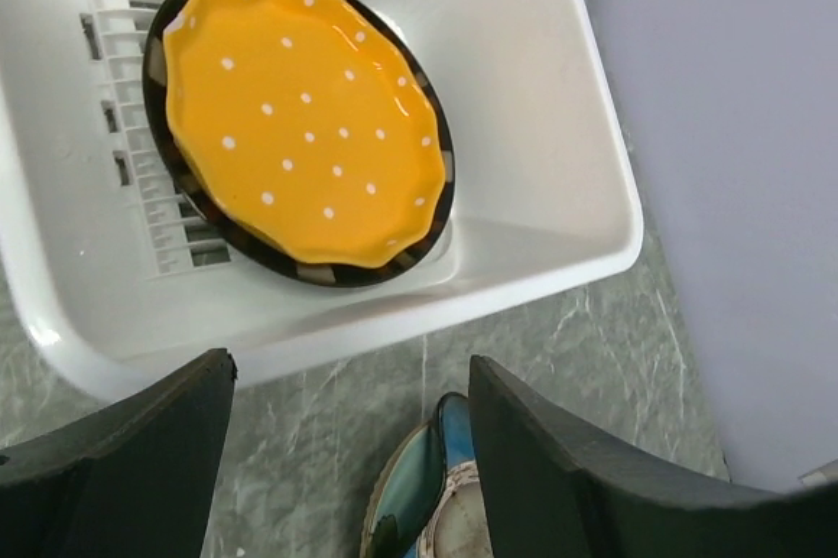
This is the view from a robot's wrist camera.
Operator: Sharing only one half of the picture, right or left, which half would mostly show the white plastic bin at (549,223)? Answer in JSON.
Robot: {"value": "right"}
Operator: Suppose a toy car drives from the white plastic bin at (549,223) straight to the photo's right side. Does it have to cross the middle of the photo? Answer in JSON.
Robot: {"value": "no"}
